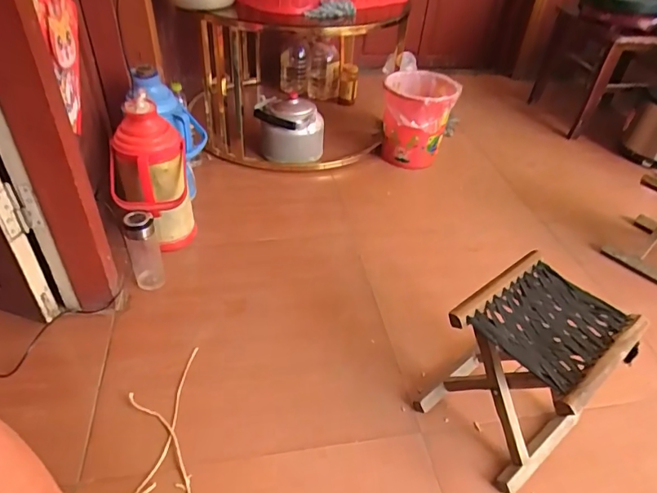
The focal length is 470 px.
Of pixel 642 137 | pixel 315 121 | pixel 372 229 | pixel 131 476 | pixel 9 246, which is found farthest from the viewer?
pixel 642 137

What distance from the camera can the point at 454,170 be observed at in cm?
153.6

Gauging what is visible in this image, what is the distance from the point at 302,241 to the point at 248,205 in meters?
0.28

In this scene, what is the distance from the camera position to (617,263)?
1240mm

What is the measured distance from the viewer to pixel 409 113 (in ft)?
4.70

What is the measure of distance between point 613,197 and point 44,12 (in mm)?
1542

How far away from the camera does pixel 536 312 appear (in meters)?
0.79

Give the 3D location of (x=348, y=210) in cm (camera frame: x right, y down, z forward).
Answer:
(5.8, -10.5, 138.0)

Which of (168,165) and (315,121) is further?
(315,121)

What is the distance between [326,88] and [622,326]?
59.26 inches

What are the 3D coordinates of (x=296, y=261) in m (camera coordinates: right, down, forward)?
(-0.082, 0.039, 1.213)

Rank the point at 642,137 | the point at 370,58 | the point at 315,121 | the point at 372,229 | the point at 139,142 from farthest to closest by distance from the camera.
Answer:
the point at 370,58
the point at 642,137
the point at 315,121
the point at 372,229
the point at 139,142

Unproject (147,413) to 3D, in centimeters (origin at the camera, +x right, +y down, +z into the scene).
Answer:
(-33.6, 31.0, 86.9)

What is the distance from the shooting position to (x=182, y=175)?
3.528 feet

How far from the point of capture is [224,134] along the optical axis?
1523 mm

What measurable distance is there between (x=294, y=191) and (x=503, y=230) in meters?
0.63

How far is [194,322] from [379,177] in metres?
0.76

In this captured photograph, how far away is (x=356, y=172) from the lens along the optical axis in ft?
5.02

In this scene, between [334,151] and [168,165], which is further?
[334,151]

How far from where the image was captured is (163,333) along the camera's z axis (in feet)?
3.37

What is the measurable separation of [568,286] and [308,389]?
1.699 feet

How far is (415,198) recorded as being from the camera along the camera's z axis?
1417 millimetres

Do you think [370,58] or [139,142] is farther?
[370,58]
